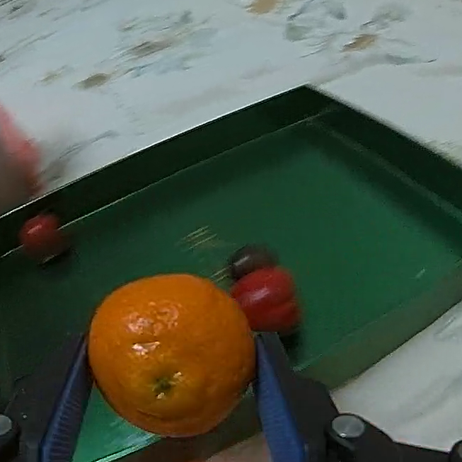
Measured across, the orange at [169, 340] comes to 4cm.
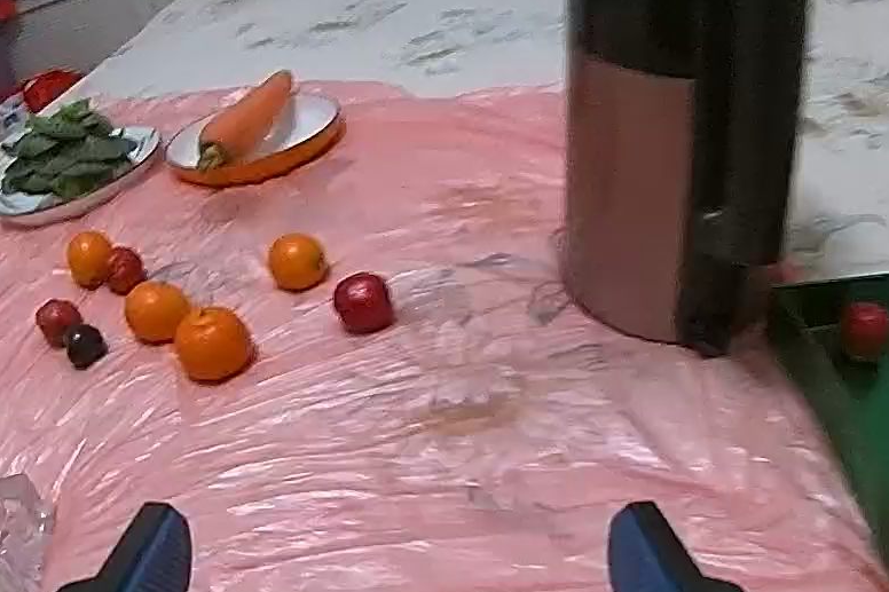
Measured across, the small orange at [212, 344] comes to 4cm.
